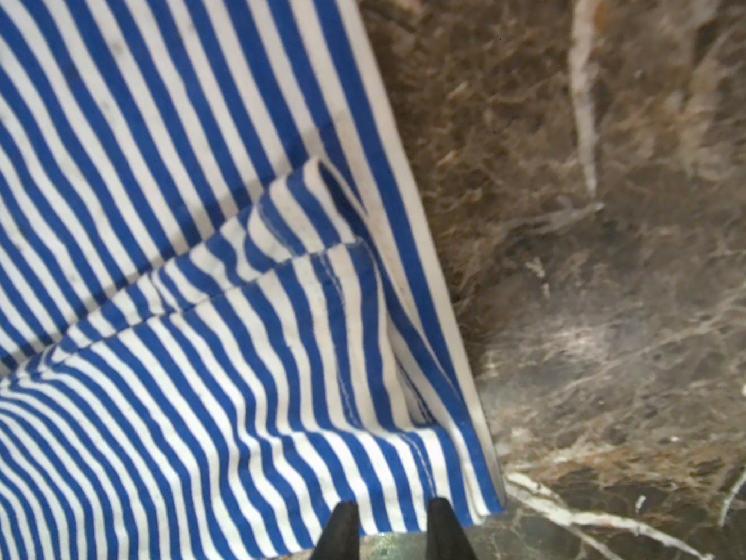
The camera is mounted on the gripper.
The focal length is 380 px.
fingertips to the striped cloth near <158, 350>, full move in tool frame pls left by 7.2 centimetres, up by 2.5 centimetres and forward by 3.4 centimetres
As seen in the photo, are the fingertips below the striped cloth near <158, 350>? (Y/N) Y
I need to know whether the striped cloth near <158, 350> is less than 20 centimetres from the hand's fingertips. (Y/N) Y
